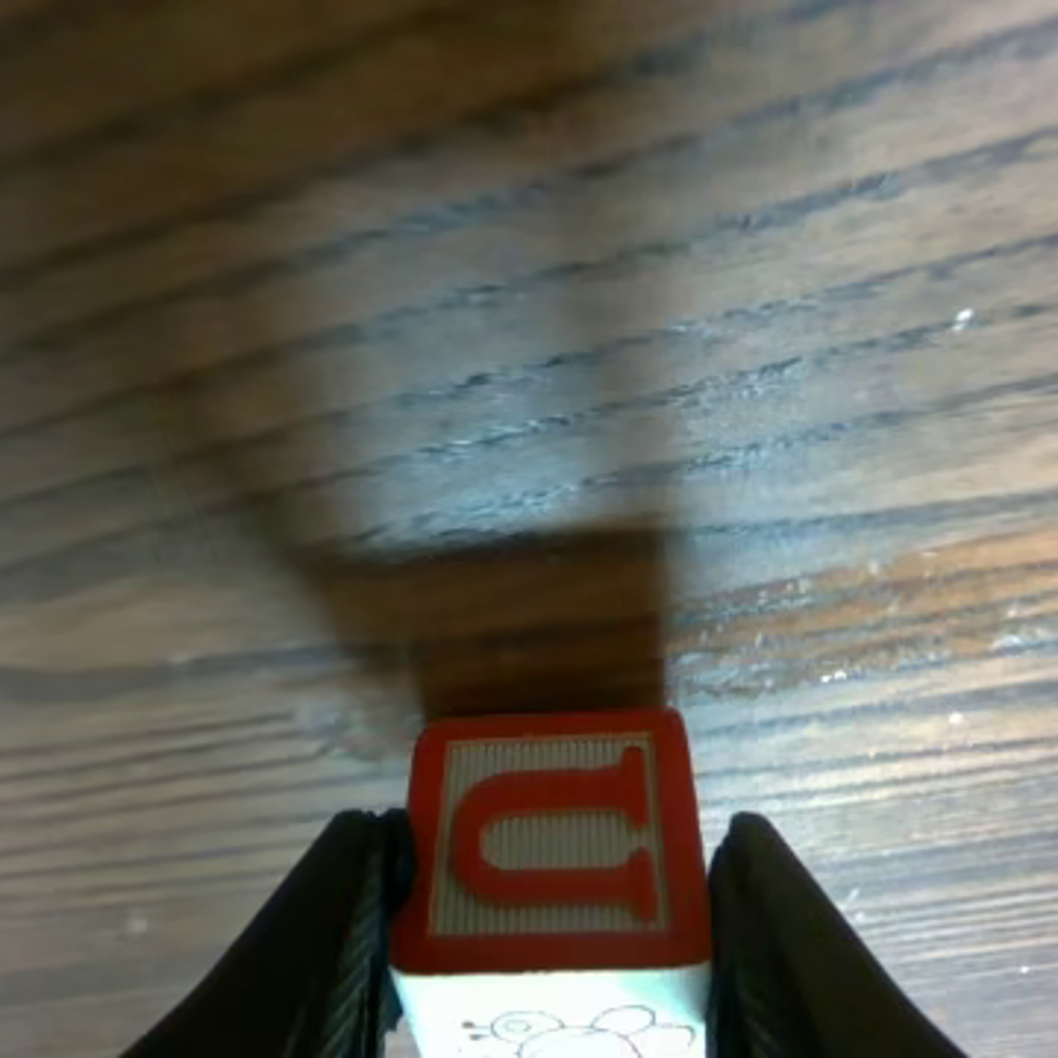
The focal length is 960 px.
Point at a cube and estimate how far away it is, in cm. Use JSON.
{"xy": [553, 930], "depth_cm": 8.6}
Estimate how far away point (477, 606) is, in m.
0.098
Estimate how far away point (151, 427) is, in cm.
8.2
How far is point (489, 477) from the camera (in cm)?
8.8
